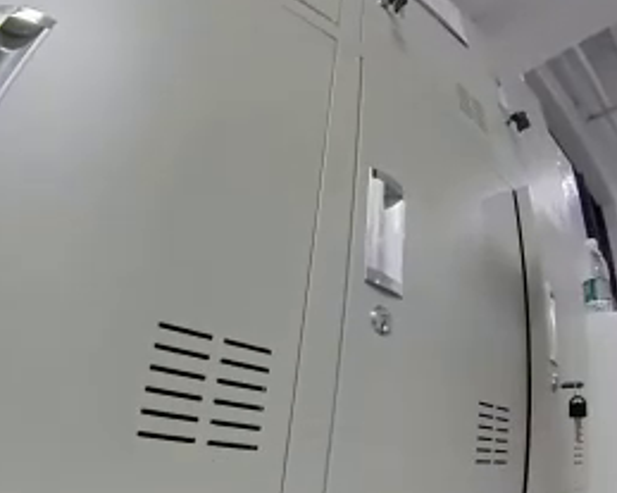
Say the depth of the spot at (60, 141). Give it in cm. From where the picture was taken, the spot at (60, 141) is about 17.3 cm away.
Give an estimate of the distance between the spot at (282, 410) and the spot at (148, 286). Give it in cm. Measured in 3D, the distance from the spot at (282, 410) to the spot at (148, 286) is 10.1 cm.
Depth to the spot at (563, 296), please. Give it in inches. The z-distance from the camera to the spot at (563, 296) is 20.7 in.
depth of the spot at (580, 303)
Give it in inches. Looking through the camera, the spot at (580, 303) is about 23.4 in away.
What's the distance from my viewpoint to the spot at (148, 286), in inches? From the lens, the spot at (148, 286) is about 6.8 in away.
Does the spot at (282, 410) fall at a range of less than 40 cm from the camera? Yes.
